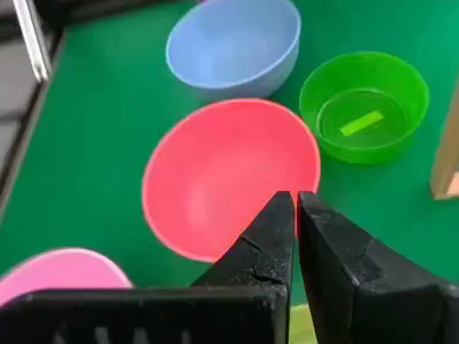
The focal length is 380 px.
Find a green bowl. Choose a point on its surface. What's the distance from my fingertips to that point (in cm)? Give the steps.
Where the fingertips would meet: at (298, 215), depth ~ 10.9 cm
Green bowl: at (364, 120), depth ~ 38.5 cm
Ahead = object depth - fingertip depth = 38.5 - 10.9 = 27.6 cm
Right of the fingertips ~ 9.5 cm
Down from the fingertips ~ -5.1 cm
Distance = sqrt(ahead**2 + right**2 + down**2) = sqrt(27.6**2 + 9.5**2 + (-5.1)**2) = 29.6 cm
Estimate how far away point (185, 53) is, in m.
0.436
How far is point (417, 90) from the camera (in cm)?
36.0
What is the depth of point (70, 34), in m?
0.620
